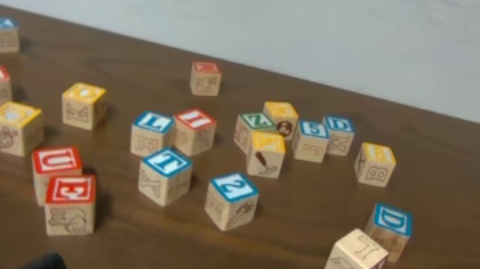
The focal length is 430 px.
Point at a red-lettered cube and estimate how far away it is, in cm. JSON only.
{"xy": [70, 196], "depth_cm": 29.0}
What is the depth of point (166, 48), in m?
0.609
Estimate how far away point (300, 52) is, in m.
0.610
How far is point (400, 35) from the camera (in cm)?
58.9
